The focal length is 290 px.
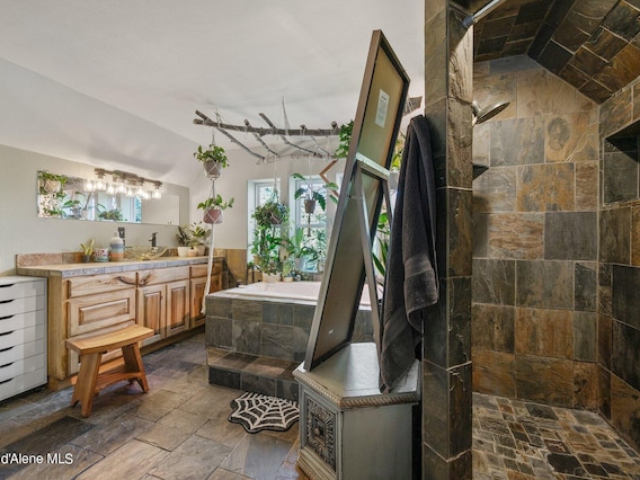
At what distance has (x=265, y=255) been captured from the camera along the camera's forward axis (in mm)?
3806

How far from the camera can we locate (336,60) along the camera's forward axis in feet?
7.11

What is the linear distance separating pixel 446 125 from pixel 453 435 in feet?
3.68

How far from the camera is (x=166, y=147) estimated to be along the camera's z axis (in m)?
3.74

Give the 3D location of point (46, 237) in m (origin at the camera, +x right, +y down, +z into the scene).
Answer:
(-2.69, -0.03, 2.87)

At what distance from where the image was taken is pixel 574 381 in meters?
1.89

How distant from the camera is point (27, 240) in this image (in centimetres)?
272

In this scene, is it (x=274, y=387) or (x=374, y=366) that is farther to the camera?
(x=274, y=387)

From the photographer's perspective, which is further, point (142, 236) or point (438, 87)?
point (142, 236)

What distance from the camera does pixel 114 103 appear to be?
9.27 feet

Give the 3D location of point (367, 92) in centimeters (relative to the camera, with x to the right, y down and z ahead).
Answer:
(20, -61, 122)

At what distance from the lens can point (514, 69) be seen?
6.43 feet

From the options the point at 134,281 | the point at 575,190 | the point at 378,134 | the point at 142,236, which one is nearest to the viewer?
the point at 378,134

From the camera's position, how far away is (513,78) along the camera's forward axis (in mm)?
1970

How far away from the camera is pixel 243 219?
425cm

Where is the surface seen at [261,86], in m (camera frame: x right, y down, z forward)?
(-0.50, -1.33, 2.51)

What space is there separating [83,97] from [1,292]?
70.3 inches

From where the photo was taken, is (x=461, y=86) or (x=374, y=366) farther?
(x=374, y=366)

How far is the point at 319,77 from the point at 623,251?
92.0 inches

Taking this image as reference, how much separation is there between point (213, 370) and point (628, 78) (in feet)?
10.9

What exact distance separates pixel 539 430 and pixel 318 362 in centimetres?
139

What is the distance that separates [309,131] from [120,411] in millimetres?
2779

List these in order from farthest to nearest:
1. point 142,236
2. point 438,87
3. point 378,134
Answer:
point 142,236, point 378,134, point 438,87
